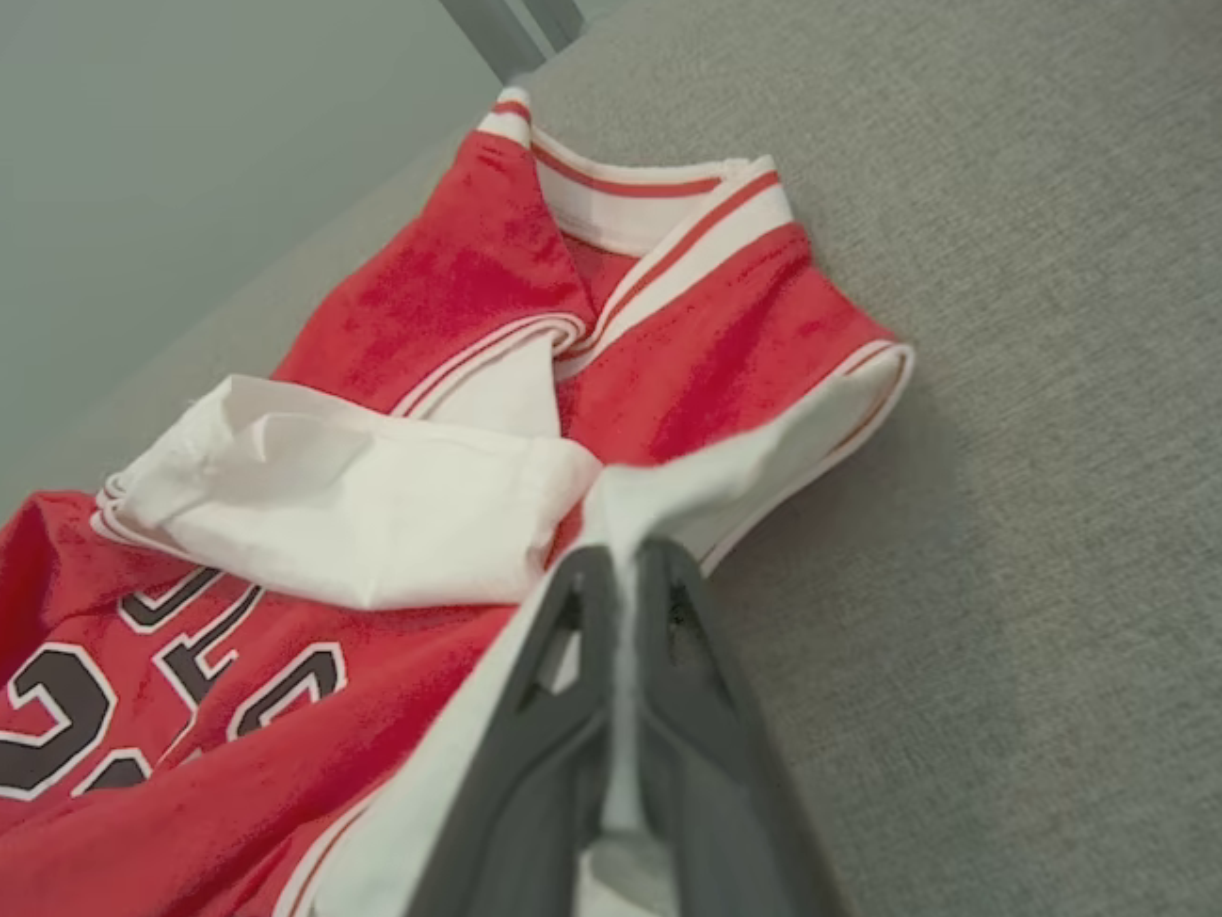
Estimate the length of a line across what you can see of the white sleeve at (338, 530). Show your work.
Actual size ≈ 5.0 cm
Endpoints: (325, 601), (363, 407)
Size in the image = √((363 - 325)² + (601 - 407)²) = 198 px
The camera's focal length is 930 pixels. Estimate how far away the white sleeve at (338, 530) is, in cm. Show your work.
Depth = focal length · actual size / size in the image = 930 · 5.0 / 198 = 23.5 cm
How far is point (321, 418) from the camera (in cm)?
23.7
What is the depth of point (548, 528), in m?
0.197
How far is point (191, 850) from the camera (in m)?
0.208
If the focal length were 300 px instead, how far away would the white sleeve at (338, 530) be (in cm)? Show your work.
Depth = focal length · actual size / size in the image = 300 · 5.0 / 198 = 7.6 cm
